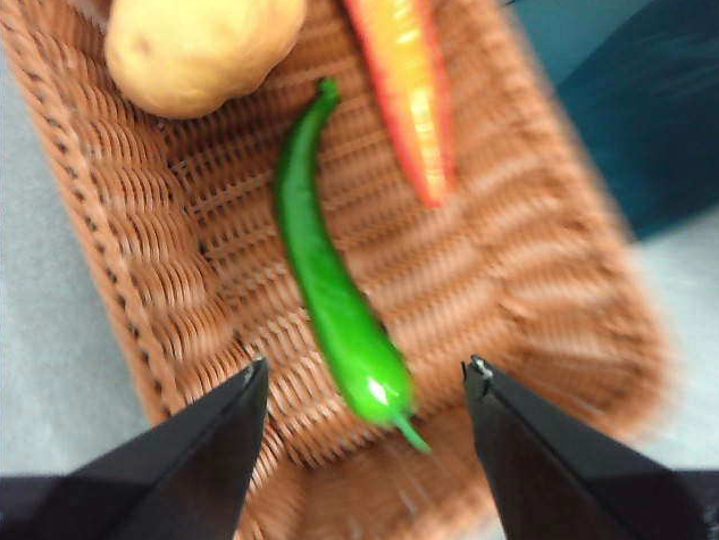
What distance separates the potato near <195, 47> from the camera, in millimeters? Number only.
208
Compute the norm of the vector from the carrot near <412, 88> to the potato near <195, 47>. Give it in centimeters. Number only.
9.2
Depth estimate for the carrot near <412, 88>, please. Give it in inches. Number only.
9.1
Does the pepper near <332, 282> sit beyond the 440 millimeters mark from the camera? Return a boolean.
False
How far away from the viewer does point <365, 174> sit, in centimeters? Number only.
25.9
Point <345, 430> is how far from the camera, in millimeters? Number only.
236
